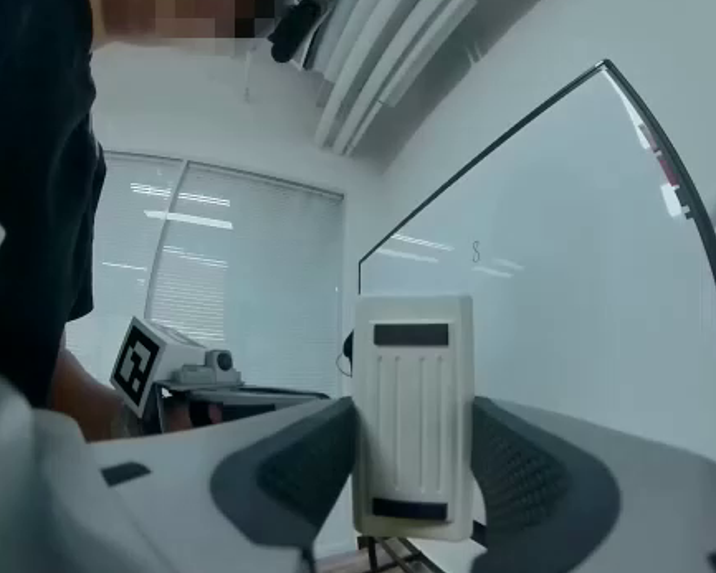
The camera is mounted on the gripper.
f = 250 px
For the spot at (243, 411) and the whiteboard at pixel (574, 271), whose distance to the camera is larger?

whiteboard at pixel (574, 271)

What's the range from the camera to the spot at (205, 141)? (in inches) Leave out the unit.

62.0

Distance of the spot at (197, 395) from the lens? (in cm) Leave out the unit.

18.0

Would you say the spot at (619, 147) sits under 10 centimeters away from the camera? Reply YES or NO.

NO

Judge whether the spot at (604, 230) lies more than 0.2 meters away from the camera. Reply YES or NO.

YES

